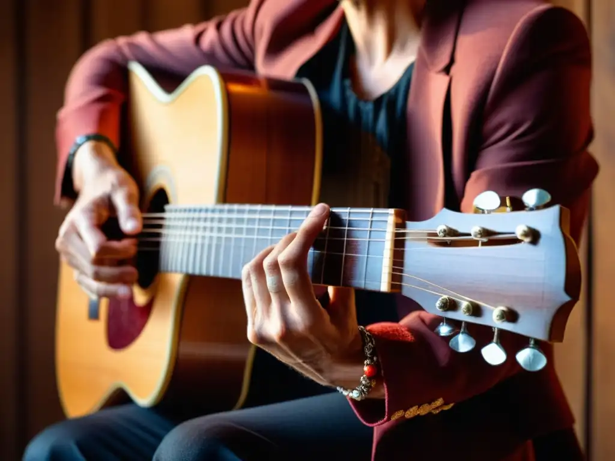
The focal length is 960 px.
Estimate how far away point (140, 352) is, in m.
1.468
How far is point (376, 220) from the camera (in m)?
1.109
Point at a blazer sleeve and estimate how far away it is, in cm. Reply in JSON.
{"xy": [504, 167], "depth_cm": 119.4}
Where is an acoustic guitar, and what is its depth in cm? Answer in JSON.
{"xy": [262, 195], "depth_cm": 138.0}
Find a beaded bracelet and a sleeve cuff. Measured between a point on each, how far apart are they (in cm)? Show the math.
Beaded bracelet: pixel (366, 368), depth ≈ 114.0 cm
Sleeve cuff: pixel (400, 378), depth ≈ 112.9 cm
Offset across the image ≈ 4.0 cm
Depth offset = 114.0 - 112.9 = 1.1 cm
Total distance = √(offset across the image² + depth offset²) = √(4.0² + 1.1²) = 4.1 cm
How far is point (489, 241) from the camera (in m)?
1.037
